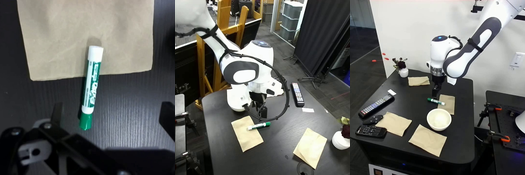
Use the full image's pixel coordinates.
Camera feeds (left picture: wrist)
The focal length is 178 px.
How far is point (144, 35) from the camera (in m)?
0.22
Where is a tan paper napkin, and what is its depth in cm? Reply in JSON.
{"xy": [67, 43], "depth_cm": 22.8}
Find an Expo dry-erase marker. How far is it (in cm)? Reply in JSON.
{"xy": [91, 85], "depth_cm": 22.8}
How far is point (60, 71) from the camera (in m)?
0.24
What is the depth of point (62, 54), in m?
0.23
